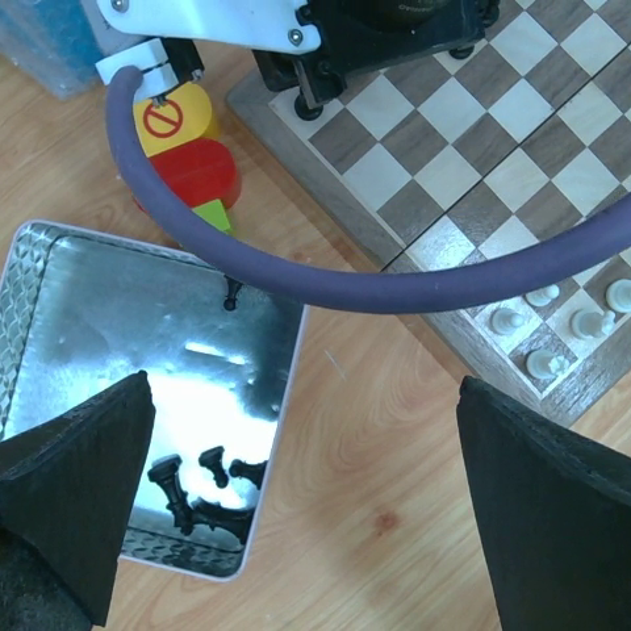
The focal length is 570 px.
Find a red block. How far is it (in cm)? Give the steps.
Position in the image: (196, 167)
Edges: (186, 144), (208, 201)
Apparent size = √((208 − 186)² + (201 − 144)²) = 61 px
Actual size ≈ 3.7 cm
Depth = focal length × actual size ÷ apparent size = 570 × 3.7 ÷ 61 = 34.6 cm
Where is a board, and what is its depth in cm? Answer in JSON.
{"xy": [472, 151], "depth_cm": 34.2}
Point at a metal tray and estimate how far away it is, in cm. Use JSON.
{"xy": [108, 312], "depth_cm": 36.1}
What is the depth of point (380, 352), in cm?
36.3
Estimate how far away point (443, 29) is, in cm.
22.6
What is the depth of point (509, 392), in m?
0.336
